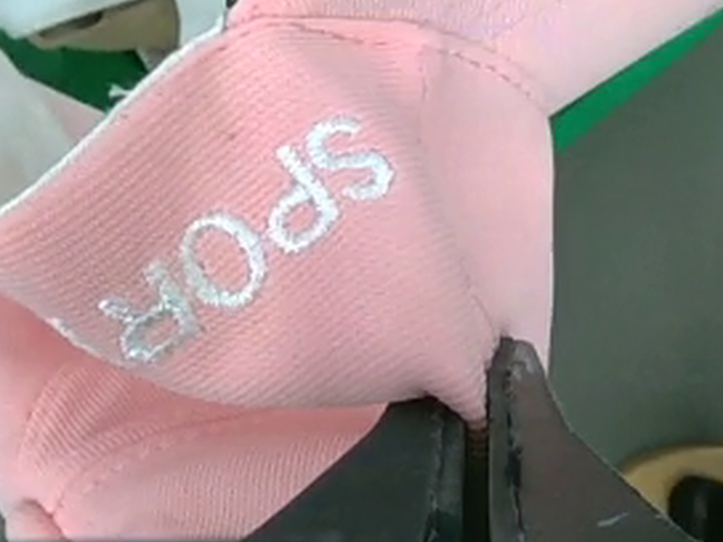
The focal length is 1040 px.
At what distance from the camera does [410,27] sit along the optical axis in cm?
14.0

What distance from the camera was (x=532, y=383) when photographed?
124mm

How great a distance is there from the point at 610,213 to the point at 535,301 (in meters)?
0.33

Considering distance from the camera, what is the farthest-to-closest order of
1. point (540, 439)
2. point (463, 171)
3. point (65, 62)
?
point (65, 62) > point (463, 171) > point (540, 439)

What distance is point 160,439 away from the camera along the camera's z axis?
0.14 meters

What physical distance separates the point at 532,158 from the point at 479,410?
5.7cm

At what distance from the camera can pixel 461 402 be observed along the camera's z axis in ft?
0.38

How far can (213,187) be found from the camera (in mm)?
115

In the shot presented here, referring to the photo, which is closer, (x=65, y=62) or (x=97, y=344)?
(x=97, y=344)

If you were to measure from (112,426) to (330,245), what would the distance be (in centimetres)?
4.6

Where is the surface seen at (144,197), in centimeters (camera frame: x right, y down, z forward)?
(-2.3, -0.8, 11.5)

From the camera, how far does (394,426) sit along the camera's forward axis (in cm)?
11.1

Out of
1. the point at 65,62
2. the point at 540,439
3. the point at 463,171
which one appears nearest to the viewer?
the point at 540,439

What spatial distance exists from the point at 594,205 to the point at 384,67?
1.142ft

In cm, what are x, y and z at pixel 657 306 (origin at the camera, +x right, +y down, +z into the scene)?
(13.5, 1.6, 46.2)

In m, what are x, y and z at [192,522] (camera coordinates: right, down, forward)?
(-0.021, 0.032, 0.138)

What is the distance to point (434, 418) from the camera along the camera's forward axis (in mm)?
112

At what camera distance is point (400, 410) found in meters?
0.12

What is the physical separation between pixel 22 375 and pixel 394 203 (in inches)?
2.41

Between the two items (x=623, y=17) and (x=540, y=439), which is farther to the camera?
(x=623, y=17)

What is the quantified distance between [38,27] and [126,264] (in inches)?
10.17

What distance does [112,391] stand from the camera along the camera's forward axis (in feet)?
0.47
